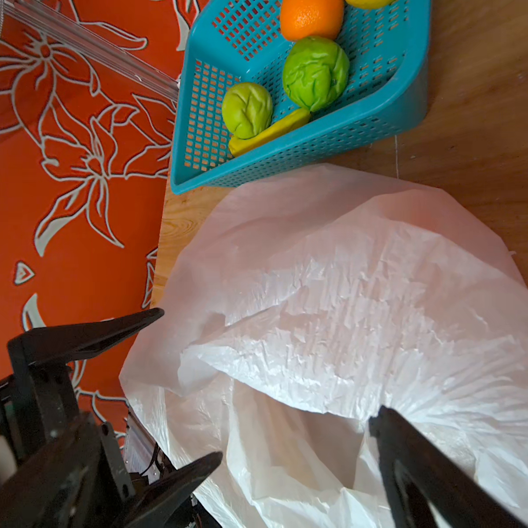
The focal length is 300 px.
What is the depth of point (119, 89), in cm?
71.0
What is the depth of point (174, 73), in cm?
73.9
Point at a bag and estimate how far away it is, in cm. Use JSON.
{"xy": [346, 298], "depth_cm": 17.4}
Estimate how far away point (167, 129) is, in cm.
78.8
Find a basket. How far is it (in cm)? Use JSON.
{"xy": [237, 48], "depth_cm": 47.5}
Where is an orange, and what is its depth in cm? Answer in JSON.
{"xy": [316, 24], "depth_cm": 33.1}
